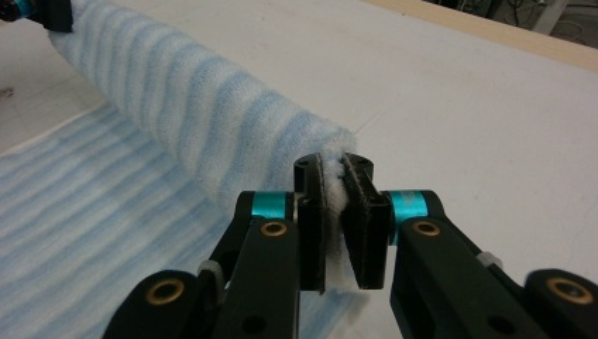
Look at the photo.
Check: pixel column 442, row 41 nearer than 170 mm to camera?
No
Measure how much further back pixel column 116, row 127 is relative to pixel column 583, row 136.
44 mm
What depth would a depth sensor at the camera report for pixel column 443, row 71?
249 mm
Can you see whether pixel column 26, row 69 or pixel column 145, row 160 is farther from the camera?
Pixel column 26, row 69
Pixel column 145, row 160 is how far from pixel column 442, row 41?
269 mm
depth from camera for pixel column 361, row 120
223 mm
